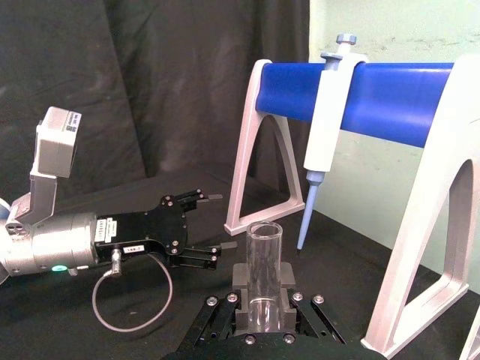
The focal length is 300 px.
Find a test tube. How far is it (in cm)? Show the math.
Location: (268, 249)
Edges: (248, 276), (280, 276)
Size in the image = 280 - 248 = 32 px
Real size ~ 1.5 cm
Depth = focal length * real size / size in the image = 300 * 1.5 / 32 = 14.1 cm
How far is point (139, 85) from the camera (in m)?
0.680
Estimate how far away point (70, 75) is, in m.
0.595
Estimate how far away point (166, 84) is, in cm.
71.1
